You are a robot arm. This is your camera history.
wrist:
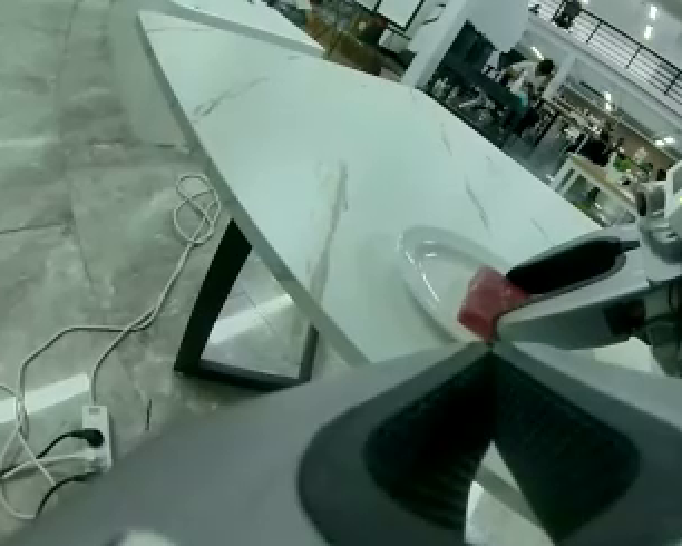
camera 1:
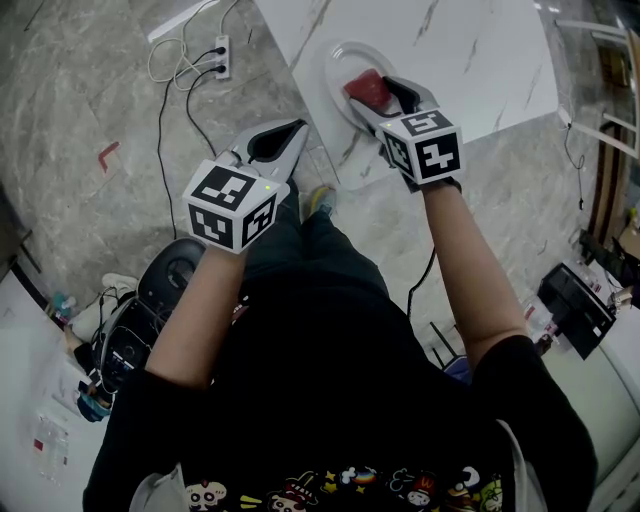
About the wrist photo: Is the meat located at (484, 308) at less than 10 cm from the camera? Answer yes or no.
No.

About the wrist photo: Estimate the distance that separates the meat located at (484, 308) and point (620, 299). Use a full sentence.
The distance from the meat located at (484, 308) to point (620, 299) is 8.2 cm.

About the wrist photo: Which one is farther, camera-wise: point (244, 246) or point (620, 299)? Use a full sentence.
Of point (244, 246) and point (620, 299), the one sitting further away is point (244, 246).

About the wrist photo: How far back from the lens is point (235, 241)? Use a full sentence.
The distance from the camera to point (235, 241) is 59.8 cm.

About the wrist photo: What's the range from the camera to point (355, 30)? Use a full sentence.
Along the camera's viewing axis, point (355, 30) is 396.9 cm out.

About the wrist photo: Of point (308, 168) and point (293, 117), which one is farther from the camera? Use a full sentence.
Of the pair point (293, 117) and point (308, 168), the one farther out is point (293, 117).

